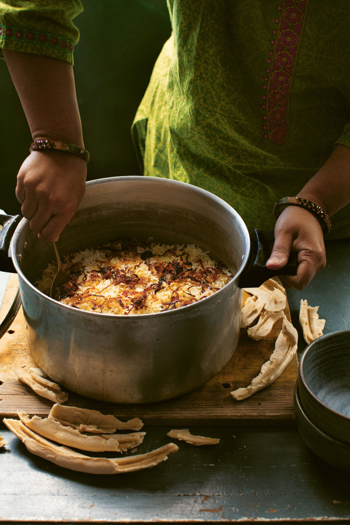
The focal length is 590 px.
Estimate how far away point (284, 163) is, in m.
0.840
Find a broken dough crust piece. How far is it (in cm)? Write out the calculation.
Pixel: (79, 437)
Opposite edges: (20, 420), (137, 445)
Size in the image = √((137 - 20)² + (445 - 420)²) = 120 px
True size ≈ 12.6 cm
Depth = focal length · true size / size in the image = 590 · 12.6 / 120 = 62.0 cm
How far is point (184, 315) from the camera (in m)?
0.589
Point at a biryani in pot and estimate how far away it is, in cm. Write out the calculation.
Pixel: (136, 277)
Opposite edges: (35, 283), (229, 274)
Size in the image = √((229 - 35)² + (283 - 274)²) = 194 px
True size ≈ 26.7 cm
Depth = focal length · true size / size in the image = 590 · 26.7 / 194 = 81.2 cm
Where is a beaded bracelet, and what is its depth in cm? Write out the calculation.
Pixel: (60, 147)
Opposite edges: (31, 143), (89, 153)
Size in the image = √((89 - 31)² + (153 - 143)²) = 59 px
True size ≈ 6.5 cm
Depth = focal length · true size / size in the image = 590 · 6.5 / 59 = 65.0 cm
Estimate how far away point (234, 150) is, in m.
0.847
